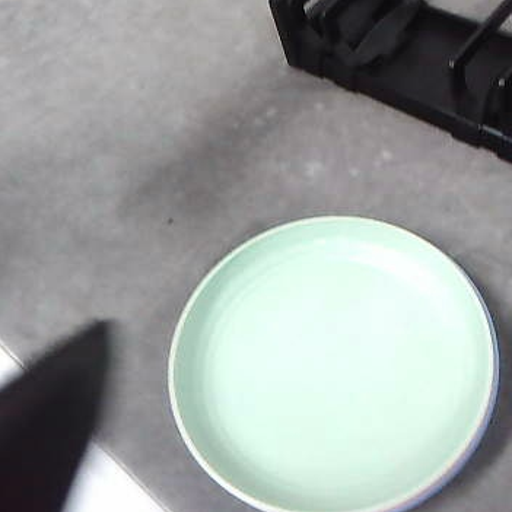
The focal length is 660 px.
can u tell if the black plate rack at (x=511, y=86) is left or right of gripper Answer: right
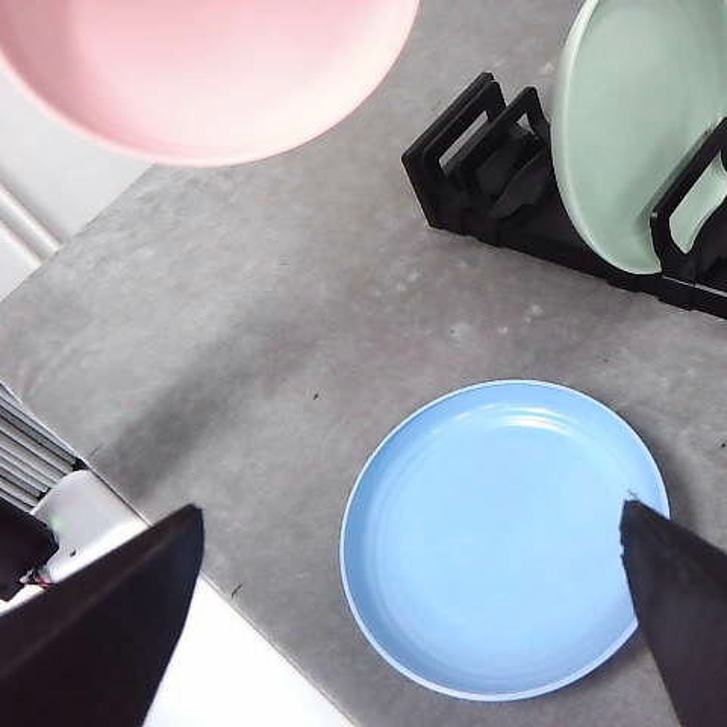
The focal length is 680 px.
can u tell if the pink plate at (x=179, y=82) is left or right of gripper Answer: left
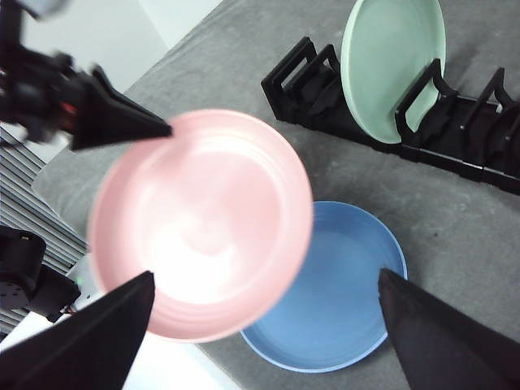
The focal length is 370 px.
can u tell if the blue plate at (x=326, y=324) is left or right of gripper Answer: right
